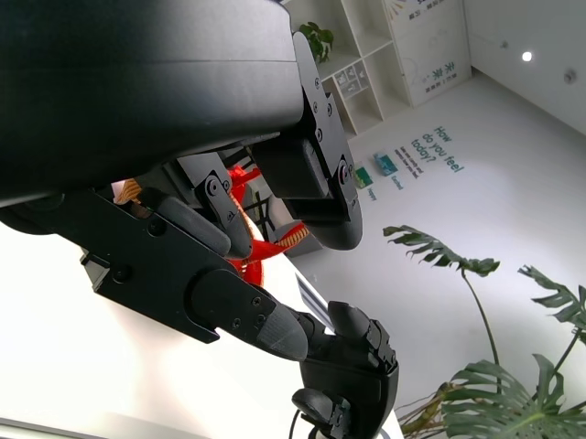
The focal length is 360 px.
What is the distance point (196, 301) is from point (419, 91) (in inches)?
166.26

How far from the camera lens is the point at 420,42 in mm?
3552

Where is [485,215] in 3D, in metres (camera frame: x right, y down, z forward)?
(1.510, -0.033, 2.904)

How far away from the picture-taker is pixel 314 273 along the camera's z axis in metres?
3.298

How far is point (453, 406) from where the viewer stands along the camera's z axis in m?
1.353

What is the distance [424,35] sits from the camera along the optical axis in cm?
351.6

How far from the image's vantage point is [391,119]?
3962 mm

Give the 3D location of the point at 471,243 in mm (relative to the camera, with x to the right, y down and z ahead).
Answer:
(1356, 191, 2832)

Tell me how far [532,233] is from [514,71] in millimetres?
1576

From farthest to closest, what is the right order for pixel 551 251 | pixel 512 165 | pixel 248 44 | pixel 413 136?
pixel 413 136 > pixel 512 165 > pixel 551 251 > pixel 248 44

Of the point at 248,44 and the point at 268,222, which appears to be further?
the point at 268,222

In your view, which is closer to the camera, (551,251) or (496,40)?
(551,251)

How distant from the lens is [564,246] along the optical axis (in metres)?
2.533

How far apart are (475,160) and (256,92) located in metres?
3.564

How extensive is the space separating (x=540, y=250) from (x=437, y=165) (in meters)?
1.157

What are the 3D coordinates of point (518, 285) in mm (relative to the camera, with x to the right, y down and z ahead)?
(1546, 466, 2521)

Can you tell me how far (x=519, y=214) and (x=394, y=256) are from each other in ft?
3.311

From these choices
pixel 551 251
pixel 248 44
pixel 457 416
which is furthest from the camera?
pixel 551 251

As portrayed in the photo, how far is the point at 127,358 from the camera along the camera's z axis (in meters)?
0.292

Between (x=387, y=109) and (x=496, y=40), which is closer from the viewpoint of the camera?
(x=496, y=40)

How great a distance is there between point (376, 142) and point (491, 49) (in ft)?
4.413

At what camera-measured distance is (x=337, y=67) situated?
12.024 feet

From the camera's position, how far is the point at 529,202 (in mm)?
2807
